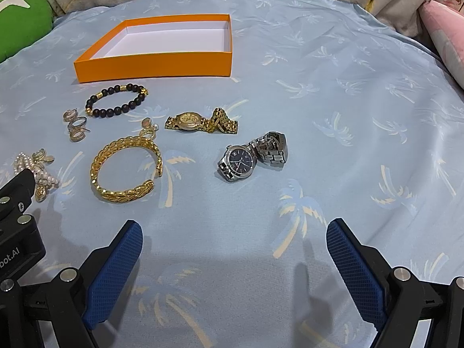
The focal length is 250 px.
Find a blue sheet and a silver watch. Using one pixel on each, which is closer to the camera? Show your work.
Blue sheet: pixel (237, 309), depth ~ 11.2 cm
Silver watch: pixel (237, 163), depth ~ 17.8 cm
Compare the depths: 11.2 < 17.8
Answer: blue sheet
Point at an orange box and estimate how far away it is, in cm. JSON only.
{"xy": [175, 44], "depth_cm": 36.5}
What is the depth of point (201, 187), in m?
0.170
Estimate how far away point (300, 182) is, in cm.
17.8
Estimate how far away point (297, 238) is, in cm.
14.5
